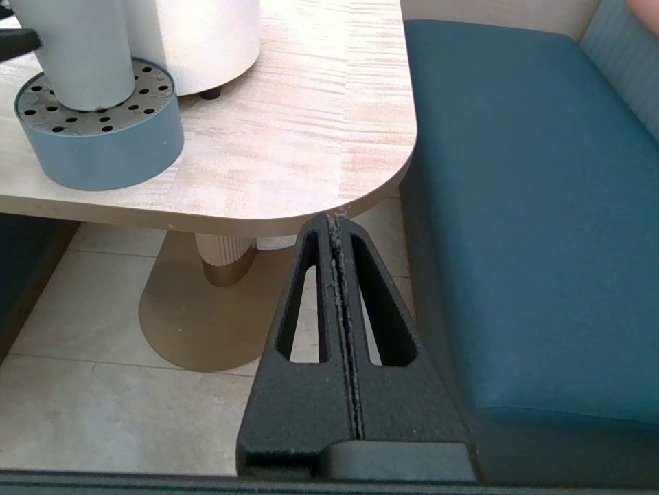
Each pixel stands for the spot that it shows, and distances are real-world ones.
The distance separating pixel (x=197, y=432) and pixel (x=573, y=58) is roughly 127.2cm.
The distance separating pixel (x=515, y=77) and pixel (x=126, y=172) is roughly 103.2cm.
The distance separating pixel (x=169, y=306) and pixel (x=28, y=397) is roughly 36.6cm.
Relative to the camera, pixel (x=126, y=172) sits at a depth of 31.9cm.
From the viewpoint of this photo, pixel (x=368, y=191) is 34.2cm away.
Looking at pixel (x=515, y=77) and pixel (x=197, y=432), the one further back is pixel (x=515, y=77).
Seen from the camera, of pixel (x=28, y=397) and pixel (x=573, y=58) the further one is pixel (x=573, y=58).
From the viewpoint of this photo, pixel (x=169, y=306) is 111.1cm away.
